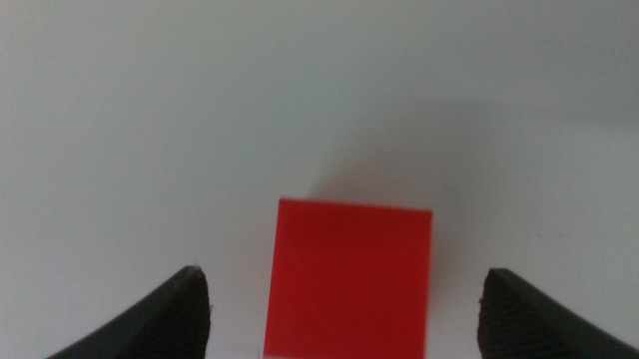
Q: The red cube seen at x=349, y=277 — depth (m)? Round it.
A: 0.14 m
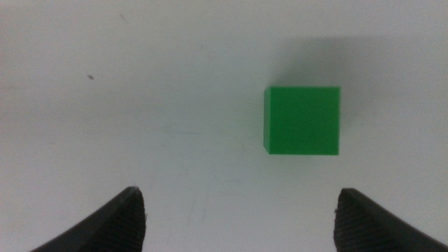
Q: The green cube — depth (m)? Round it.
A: 0.22 m
